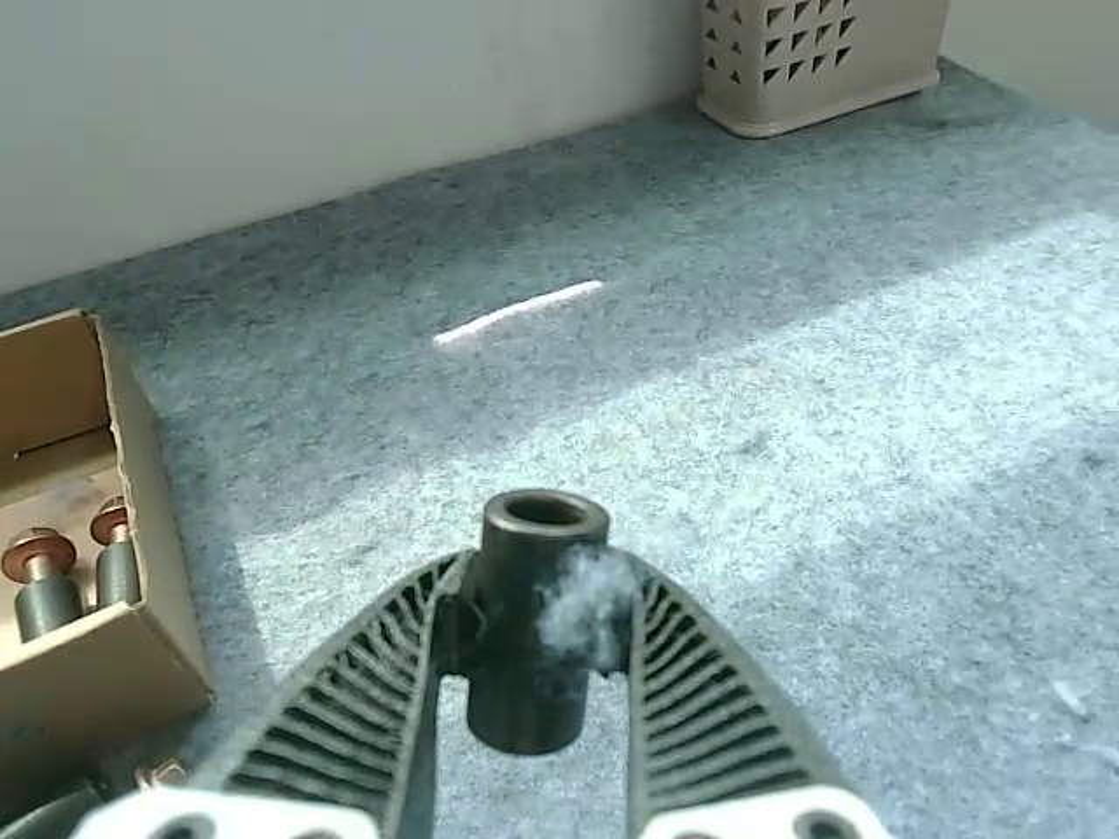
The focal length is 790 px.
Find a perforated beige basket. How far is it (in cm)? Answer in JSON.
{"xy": [822, 55], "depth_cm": 43.7}
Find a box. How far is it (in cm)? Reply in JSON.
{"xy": [69, 507], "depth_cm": 29.0}
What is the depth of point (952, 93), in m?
0.475
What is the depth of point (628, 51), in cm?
46.8
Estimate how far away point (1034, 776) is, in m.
0.200
